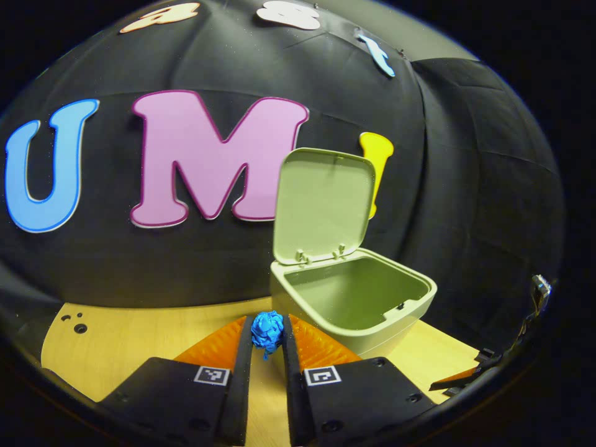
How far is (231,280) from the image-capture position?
0.471 meters

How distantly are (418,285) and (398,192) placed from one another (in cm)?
48.1

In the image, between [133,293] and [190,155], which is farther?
[133,293]

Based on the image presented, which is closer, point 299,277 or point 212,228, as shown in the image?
point 299,277

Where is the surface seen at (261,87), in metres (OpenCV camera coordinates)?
(-0.060, -0.328, 0.324)

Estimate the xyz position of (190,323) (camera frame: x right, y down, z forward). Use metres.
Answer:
(-0.284, 0.313, 0.421)

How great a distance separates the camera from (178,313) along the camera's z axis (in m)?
0.446

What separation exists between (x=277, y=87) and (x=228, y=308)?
0.672m

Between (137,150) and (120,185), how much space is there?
8.2cm

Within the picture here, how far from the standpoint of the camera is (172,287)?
394 mm

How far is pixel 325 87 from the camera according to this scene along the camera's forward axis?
0.391 meters

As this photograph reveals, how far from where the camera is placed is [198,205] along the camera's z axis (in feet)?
1.139

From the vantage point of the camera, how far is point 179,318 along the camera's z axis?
1.407 ft

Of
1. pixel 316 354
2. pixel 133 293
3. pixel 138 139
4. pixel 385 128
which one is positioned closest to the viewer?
pixel 316 354

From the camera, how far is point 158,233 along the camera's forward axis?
0.323 meters

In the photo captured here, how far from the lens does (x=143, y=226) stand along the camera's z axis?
0.298 metres

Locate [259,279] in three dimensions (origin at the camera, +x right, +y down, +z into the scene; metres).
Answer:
(-0.101, 0.172, 0.513)

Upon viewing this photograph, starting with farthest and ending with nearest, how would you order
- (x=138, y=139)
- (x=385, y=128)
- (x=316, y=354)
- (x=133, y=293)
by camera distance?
(x=385, y=128) > (x=133, y=293) > (x=138, y=139) > (x=316, y=354)

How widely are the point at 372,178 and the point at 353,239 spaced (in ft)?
0.420

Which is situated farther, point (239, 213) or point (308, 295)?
point (239, 213)

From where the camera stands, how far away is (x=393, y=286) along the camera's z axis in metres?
0.290

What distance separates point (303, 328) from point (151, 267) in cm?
39.9

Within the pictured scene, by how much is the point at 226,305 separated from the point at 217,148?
491 millimetres
